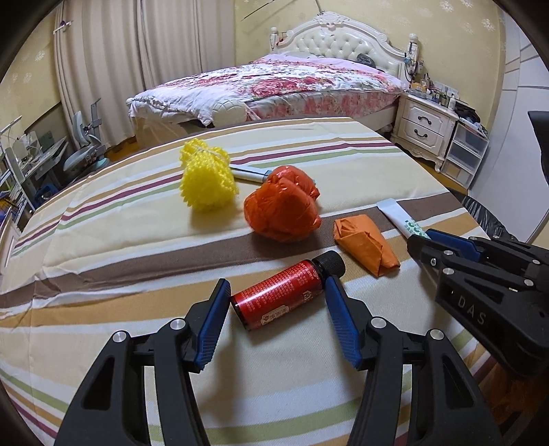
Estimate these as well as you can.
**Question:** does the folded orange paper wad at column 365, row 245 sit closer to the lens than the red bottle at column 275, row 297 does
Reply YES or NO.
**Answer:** NO.

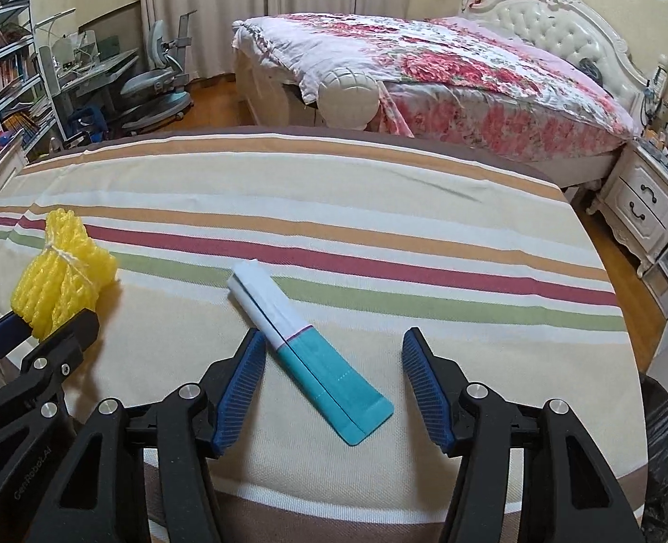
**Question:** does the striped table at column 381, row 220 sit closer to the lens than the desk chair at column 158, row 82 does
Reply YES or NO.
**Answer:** YES.

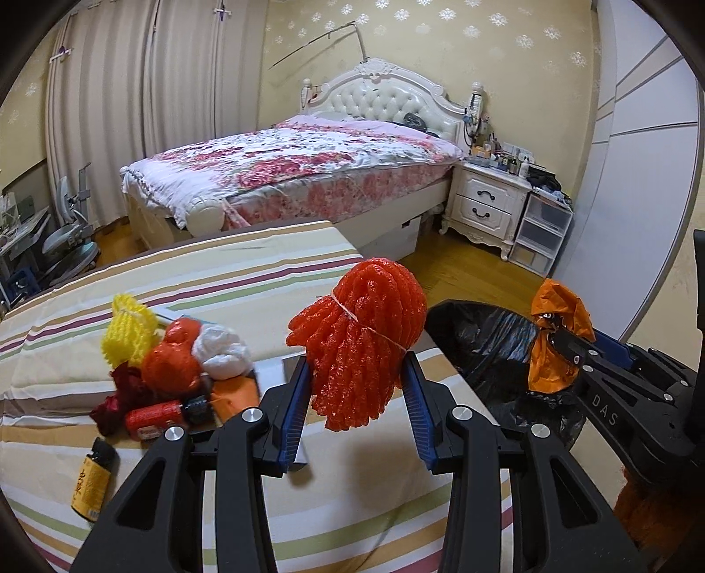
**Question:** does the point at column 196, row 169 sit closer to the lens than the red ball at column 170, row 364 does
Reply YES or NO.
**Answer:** NO.

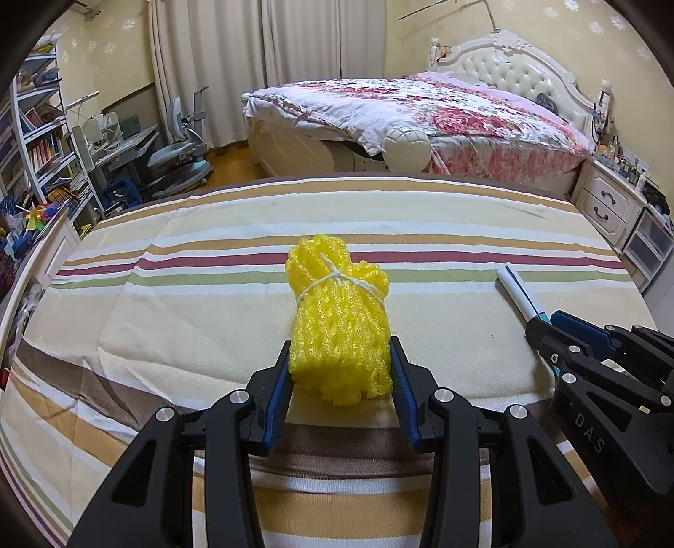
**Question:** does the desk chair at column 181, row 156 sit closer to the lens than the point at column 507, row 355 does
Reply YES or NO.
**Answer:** NO.

